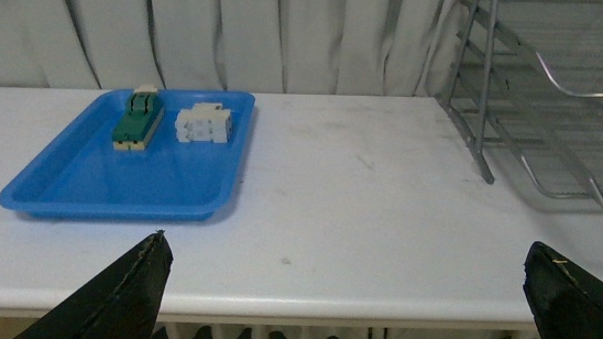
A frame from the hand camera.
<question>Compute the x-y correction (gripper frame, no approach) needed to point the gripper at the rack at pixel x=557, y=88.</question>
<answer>right 252 mm; down 103 mm</answer>
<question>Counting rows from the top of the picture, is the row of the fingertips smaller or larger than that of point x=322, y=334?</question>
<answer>smaller</answer>
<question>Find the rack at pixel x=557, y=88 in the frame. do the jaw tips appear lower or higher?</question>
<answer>lower</answer>
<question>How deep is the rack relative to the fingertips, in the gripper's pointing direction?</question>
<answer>335 mm</answer>
